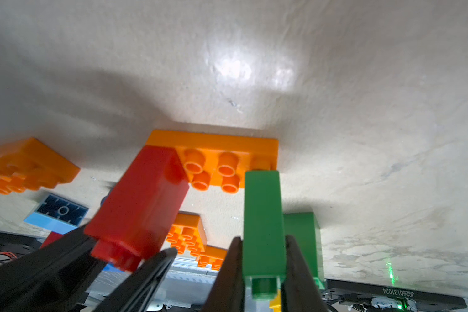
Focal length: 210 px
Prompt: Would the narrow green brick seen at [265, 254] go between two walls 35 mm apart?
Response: yes

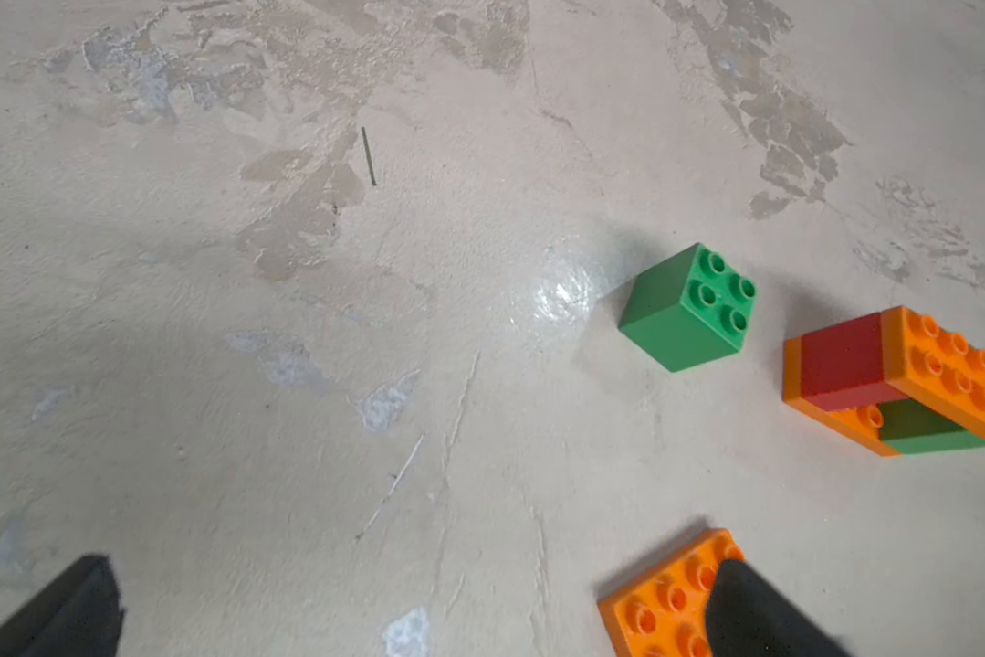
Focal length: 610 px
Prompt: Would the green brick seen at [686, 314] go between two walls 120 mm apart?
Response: yes

